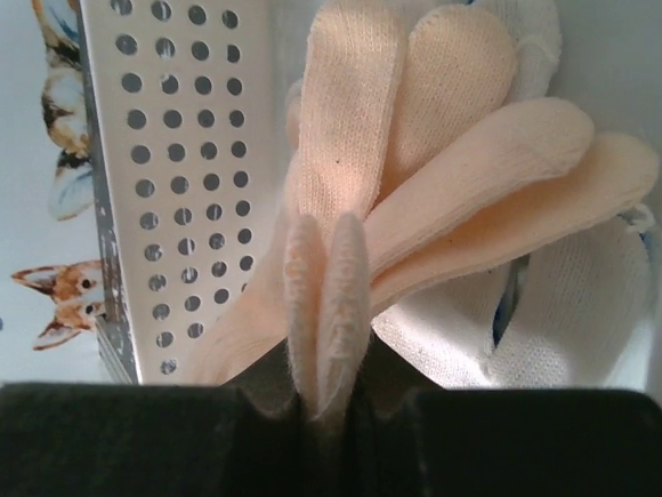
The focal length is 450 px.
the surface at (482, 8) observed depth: 4.8 inches
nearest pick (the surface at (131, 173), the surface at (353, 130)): The surface at (353, 130)
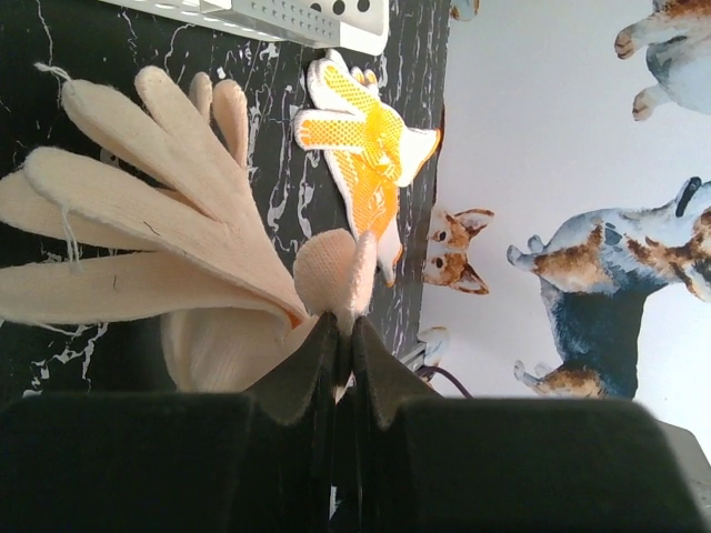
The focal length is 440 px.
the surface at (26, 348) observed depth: 6.8 inches
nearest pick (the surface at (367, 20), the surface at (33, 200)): The surface at (33, 200)
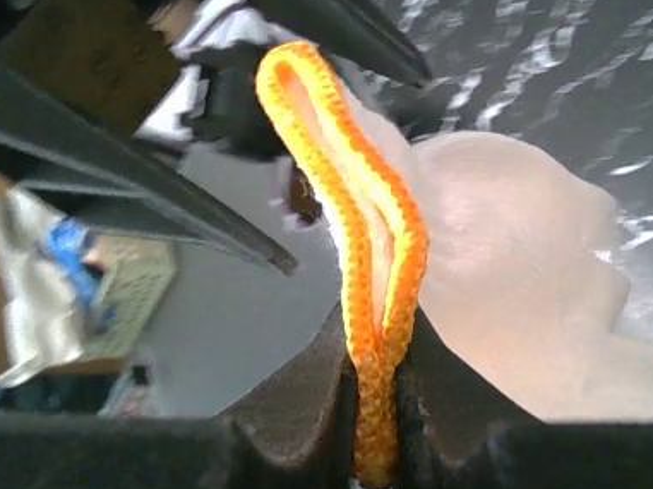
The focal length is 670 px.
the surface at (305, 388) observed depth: 3.5 inches
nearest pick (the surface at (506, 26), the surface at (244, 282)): The surface at (506, 26)
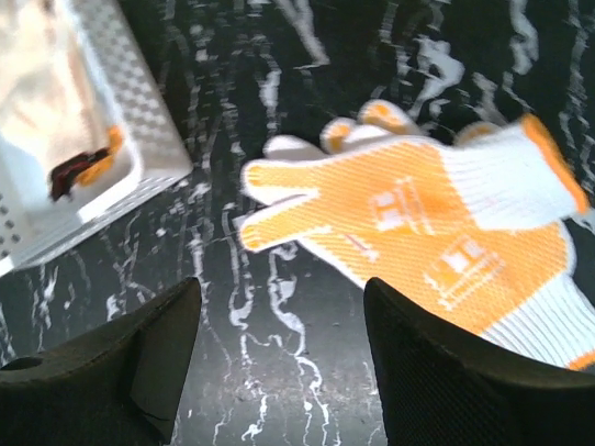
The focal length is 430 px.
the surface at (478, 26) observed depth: 11.5 inches
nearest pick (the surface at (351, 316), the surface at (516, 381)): The surface at (516, 381)
